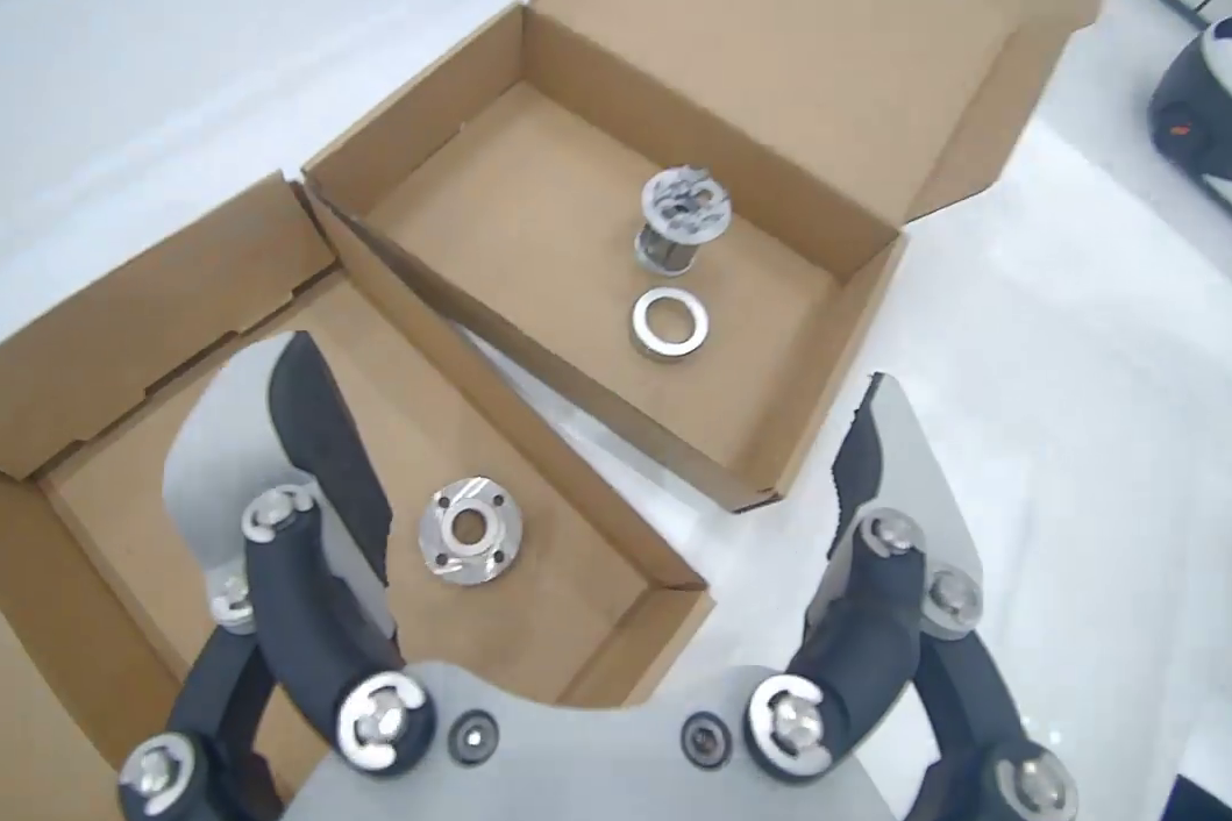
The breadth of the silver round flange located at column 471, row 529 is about 5.8 centimeters.
